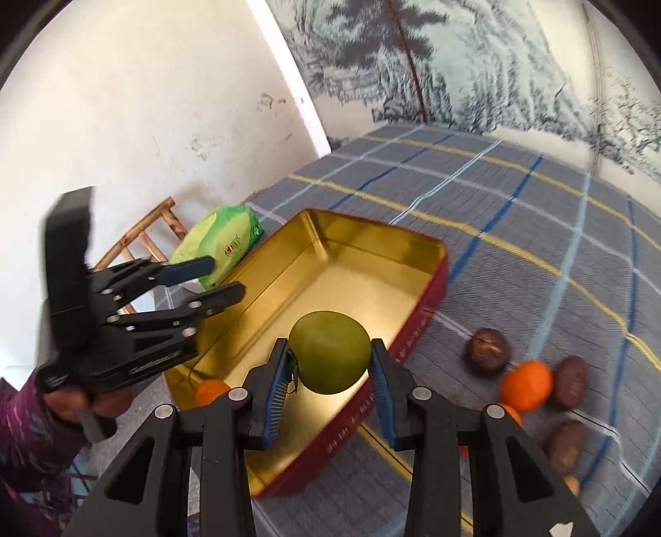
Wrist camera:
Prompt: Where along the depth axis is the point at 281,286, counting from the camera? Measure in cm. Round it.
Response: 29 cm

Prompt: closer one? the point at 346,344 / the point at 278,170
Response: the point at 346,344

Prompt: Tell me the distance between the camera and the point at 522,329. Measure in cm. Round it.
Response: 16 cm

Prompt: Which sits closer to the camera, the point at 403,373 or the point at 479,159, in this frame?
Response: the point at 403,373

